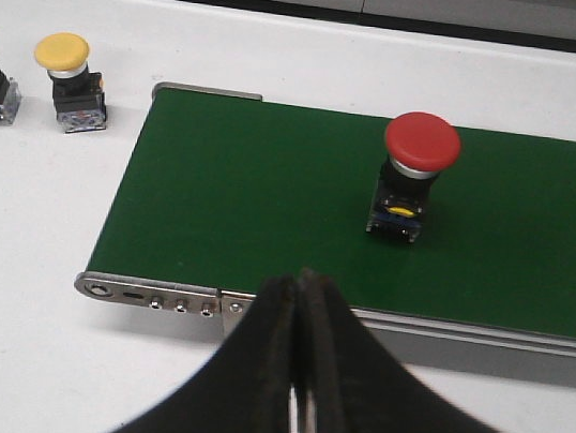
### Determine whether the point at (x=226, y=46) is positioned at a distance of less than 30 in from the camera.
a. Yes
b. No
a

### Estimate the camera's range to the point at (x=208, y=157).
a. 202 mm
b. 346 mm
b

